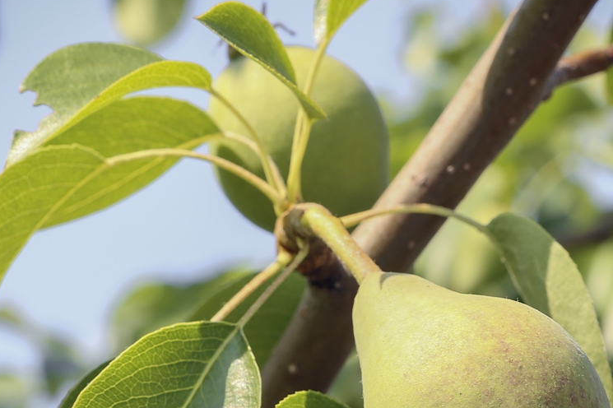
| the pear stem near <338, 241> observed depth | 10 in |
